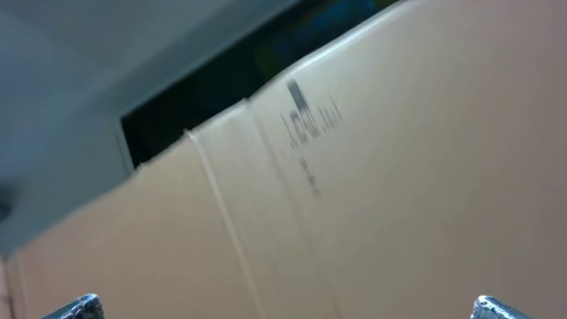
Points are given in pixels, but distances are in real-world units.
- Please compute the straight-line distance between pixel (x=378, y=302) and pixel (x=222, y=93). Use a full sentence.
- The distance from pixel (x=378, y=302) to pixel (x=222, y=93) is 1.70 m.
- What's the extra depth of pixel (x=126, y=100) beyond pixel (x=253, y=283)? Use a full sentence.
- Relative to pixel (x=253, y=283), pixel (x=126, y=100) is further back by 1.42 m.
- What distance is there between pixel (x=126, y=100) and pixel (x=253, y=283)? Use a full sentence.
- As the crow flies, pixel (x=126, y=100) to pixel (x=253, y=283) is 1.74 m.
